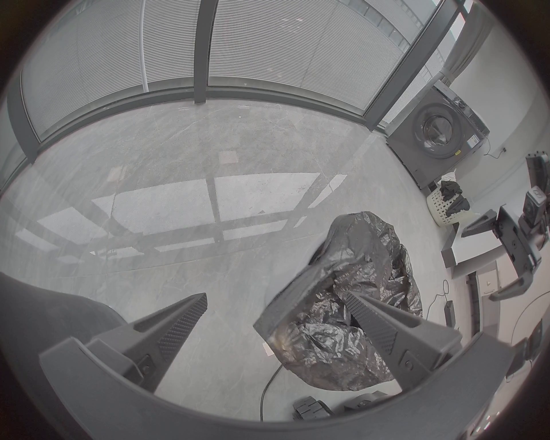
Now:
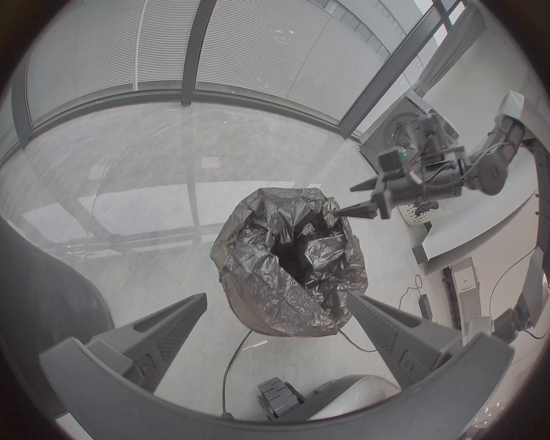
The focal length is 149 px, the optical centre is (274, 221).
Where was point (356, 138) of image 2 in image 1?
[382, 129]
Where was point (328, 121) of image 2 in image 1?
[351, 111]
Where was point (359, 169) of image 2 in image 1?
[386, 162]
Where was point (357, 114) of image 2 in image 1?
[383, 104]
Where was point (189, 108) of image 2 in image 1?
[203, 106]
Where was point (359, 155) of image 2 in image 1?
[386, 147]
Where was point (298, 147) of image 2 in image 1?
[325, 143]
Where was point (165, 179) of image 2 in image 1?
[184, 192]
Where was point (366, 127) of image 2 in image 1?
[392, 118]
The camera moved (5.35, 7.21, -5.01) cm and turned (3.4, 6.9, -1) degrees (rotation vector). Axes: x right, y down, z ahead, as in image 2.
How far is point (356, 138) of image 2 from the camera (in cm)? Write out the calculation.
Same point in image 1: (382, 129)
Lens distortion: too large to triangulate
Depth by eye ~ 148.0 cm
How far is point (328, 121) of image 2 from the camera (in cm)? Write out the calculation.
Same point in image 1: (351, 111)
Lens distortion: too large to triangulate
Depth by eye ~ 129.4 cm
